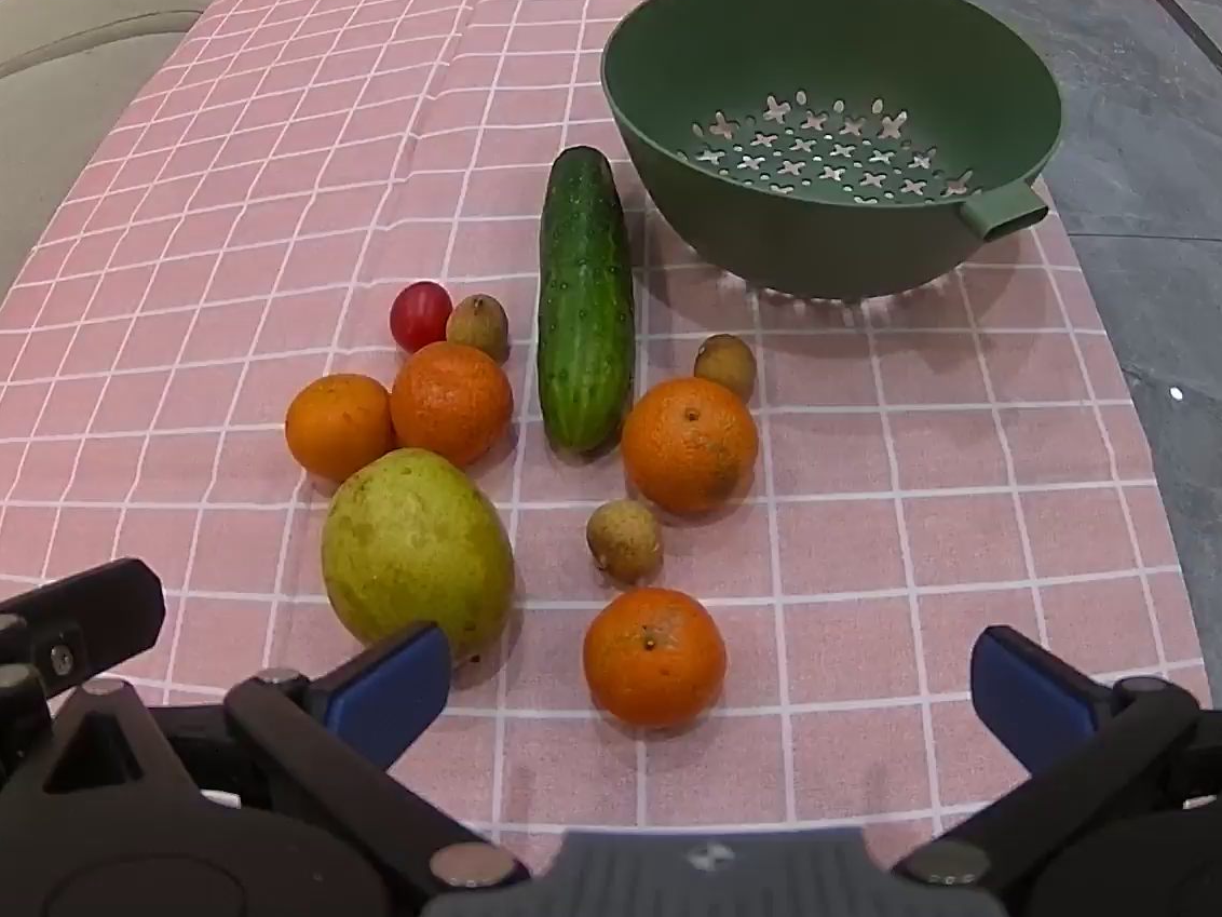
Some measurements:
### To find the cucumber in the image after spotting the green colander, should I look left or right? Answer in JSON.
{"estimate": "left"}

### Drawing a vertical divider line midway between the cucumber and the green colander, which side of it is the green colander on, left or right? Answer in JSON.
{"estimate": "right"}

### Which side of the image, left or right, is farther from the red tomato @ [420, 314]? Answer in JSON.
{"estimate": "right"}

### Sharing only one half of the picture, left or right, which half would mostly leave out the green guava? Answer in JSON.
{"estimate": "right"}

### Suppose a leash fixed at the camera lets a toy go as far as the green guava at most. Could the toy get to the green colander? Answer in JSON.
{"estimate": "no"}

